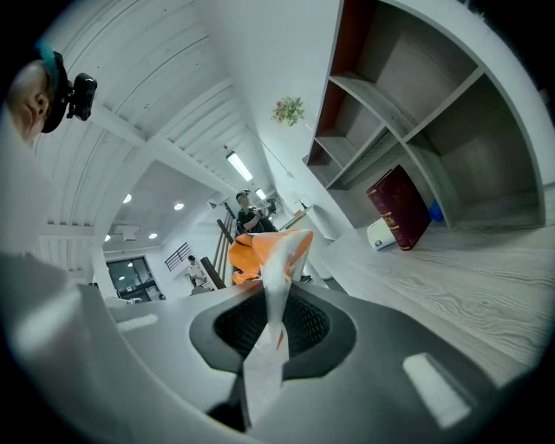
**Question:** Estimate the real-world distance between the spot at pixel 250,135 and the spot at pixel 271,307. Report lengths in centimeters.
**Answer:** 286.2 cm.

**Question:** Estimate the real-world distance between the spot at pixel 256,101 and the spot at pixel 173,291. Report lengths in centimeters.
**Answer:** 606.6 cm.

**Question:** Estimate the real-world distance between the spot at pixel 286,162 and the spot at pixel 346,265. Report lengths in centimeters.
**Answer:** 154.4 cm.

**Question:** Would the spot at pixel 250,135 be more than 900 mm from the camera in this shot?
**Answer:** Yep.

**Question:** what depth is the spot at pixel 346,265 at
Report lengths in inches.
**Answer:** 20.1 in.

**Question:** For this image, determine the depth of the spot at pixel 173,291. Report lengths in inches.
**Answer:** 149.0 in.

